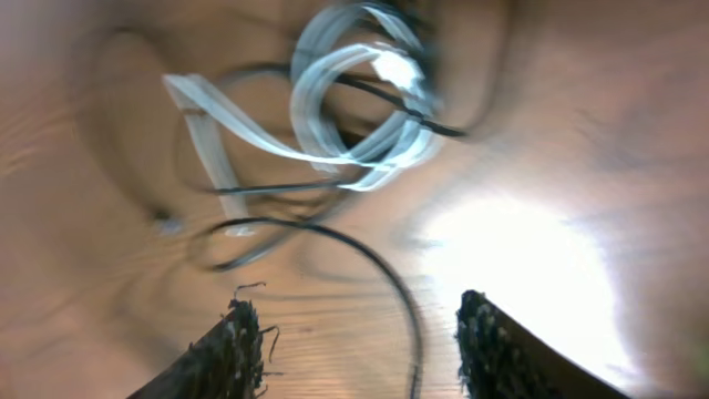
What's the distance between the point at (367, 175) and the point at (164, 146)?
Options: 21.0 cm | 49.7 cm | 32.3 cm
21.0 cm
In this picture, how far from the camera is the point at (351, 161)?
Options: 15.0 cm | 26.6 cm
26.6 cm
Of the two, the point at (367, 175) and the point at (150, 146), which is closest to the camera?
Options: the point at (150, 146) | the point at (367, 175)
the point at (367, 175)
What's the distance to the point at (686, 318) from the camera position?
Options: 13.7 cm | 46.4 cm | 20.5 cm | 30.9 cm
20.5 cm
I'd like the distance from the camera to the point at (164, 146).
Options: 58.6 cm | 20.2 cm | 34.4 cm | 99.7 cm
34.4 cm
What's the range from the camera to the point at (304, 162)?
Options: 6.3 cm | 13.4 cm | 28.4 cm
28.4 cm
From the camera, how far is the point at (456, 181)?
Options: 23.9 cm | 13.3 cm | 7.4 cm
23.9 cm
